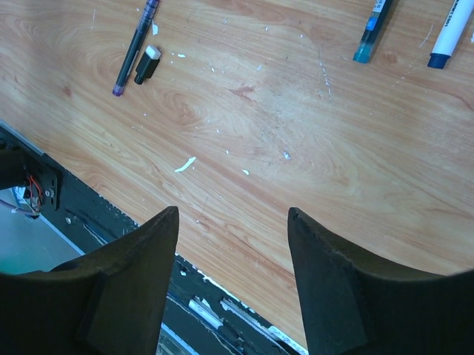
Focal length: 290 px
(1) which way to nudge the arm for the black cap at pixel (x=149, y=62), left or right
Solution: Confirmed: left.
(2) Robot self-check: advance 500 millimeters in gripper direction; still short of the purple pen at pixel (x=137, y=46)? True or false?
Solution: False.
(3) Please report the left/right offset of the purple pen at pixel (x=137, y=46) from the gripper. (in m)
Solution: 0.092 meters left, roughly.
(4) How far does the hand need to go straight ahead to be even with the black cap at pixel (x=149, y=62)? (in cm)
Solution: It's 18.2 centimeters.
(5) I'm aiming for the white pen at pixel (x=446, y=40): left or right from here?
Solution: Right, that's it.
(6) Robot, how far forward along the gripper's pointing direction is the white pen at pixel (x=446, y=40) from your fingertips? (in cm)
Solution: Something like 8.4 centimeters.
